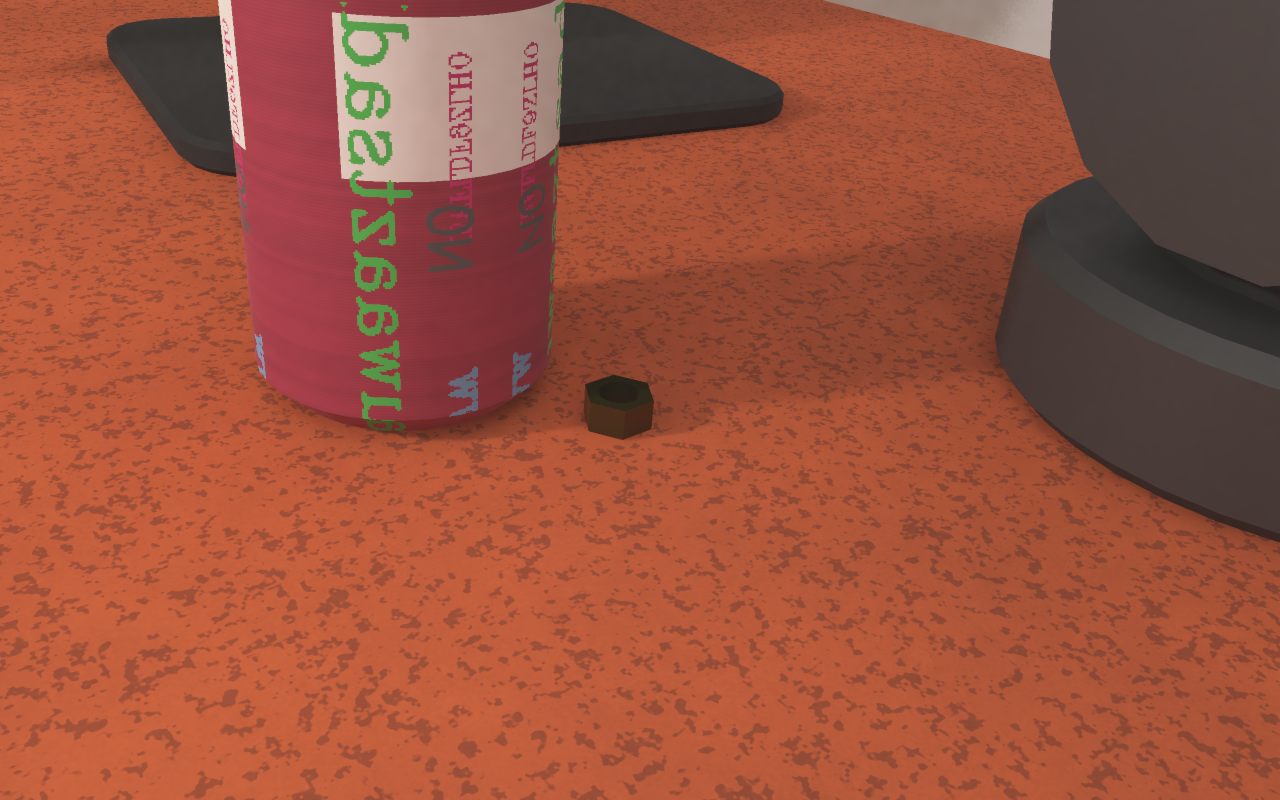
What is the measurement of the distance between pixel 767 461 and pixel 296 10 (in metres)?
0.12

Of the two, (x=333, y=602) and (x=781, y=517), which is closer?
(x=333, y=602)

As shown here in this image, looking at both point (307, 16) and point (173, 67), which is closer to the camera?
point (307, 16)

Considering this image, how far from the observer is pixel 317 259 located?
0.20m

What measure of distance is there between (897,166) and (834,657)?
253 millimetres

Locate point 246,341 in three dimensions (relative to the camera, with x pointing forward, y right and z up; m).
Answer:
(0.253, -0.086, 0.013)

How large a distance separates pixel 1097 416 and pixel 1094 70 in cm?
6.7

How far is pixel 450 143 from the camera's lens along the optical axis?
19.5cm

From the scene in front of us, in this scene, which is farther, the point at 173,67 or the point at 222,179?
the point at 173,67

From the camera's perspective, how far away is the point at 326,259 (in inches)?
7.99

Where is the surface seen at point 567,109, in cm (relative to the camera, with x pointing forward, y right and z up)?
(39.0, -2.4, 9.8)

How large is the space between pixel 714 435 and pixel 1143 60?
0.11 m

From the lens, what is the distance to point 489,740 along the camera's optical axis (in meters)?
0.16

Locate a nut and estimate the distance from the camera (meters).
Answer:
(618, 407), 0.227 meters

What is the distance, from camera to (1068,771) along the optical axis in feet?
0.53

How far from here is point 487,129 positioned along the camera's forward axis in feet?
0.65

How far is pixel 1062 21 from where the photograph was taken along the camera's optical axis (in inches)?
8.94

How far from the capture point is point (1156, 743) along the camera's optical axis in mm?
168
